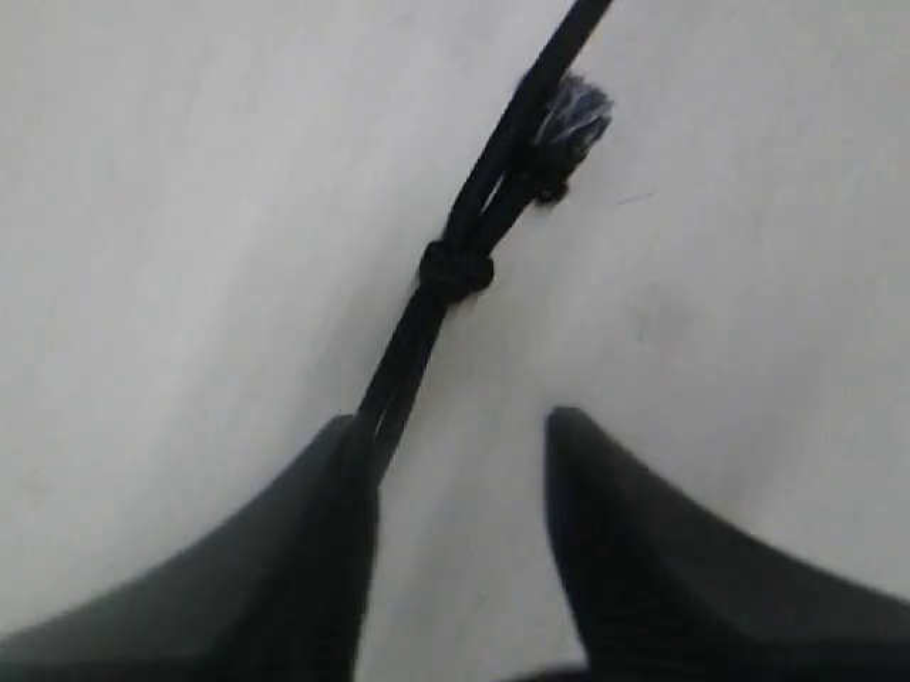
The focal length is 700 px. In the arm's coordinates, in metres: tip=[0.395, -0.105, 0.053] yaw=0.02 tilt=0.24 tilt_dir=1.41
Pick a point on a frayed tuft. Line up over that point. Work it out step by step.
Frayed tuft: pixel (576, 114)
Where the gripper would land: (446, 385)
Offset right in the image ≈ 0.036 m
Offset up in the image ≈ 0.075 m
Image right, in the arm's axes = (cos(yaw), sin(yaw)) = (cos(0.02), sin(0.02)) = (1.000, 0.020)
Image up, in the arm's axes = (-sin(yaw), cos(yaw)) = (-0.020, 1.000)
Move = offset right × image right + offset up × image up = 0.036 × (1.000, 0.020) + 0.075 × (-0.020, 1.000) = (0.034, 0.076) m
Target = tip + move = (0.395, -0.105) + (0.034, 0.076) = (0.429, -0.029) m
Length of the move = √(0.034² + 0.076²) = 0.083 m
Lined up before the move (within 0.02 m)? 0.083 ≥ 0.02, so no
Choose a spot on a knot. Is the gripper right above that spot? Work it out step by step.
Knot: pixel (455, 267)
Where the gripper would land: (446, 385)
Offset right in the image ≈ 0.002 m
Offset up in the image ≈ 0.034 m
Image right, in the arm's axes = (cos(yaw), sin(yaw)) = (cos(0.02), sin(0.02)) = (1.000, 0.020)
Image up, in the arm's axes = (-sin(yaw), cos(yaw)) = (-0.020, 1.000)
Move = offset right × image right + offset up × image up = 0.002 × (1.000, 0.020) + 0.034 × (-0.020, 1.000) = (0.001, 0.034) m
Target = tip + move = (0.395, -0.105) + (0.001, 0.034) = (0.396, -0.071) m
Length of the move = √(0.001² + 0.034²) = 0.034 m
Lined up (within 0.02 m)? 0.034 ≥ 0.02, so no
